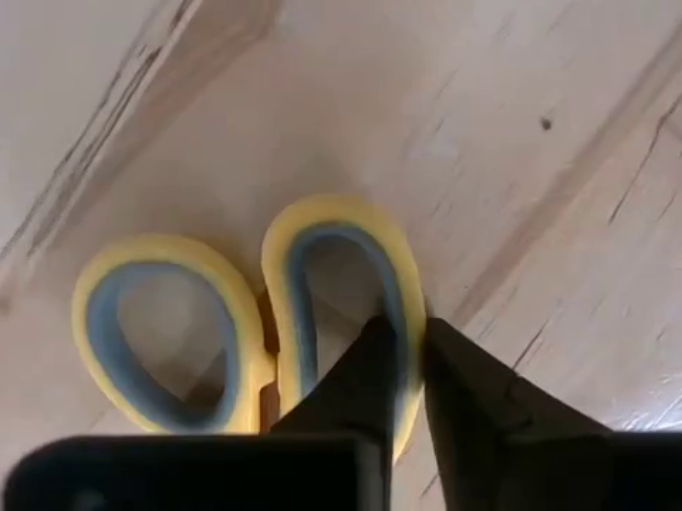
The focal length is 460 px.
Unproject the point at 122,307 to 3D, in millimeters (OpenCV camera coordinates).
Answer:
(-47, 11, 103)

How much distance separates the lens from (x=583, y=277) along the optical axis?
0.339ft

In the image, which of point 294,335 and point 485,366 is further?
point 294,335

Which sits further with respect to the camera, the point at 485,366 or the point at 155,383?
the point at 155,383

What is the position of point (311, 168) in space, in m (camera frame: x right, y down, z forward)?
(-0.006, -0.018, 0.096)

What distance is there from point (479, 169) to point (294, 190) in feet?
0.130

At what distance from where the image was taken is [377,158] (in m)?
0.096

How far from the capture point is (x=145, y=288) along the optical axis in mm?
102

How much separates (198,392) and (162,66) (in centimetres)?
7.1

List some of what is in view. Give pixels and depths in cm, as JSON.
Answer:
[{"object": "scissors", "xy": [247, 320], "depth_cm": 9.9}]

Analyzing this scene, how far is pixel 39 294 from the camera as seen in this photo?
4.01 inches

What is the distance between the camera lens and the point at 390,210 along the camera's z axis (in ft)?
0.324

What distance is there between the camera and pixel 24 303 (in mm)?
102

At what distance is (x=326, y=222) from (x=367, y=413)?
4.2 centimetres

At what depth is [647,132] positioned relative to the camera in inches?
3.76

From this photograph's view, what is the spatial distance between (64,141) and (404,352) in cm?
8.2

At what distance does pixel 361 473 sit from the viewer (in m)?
0.037
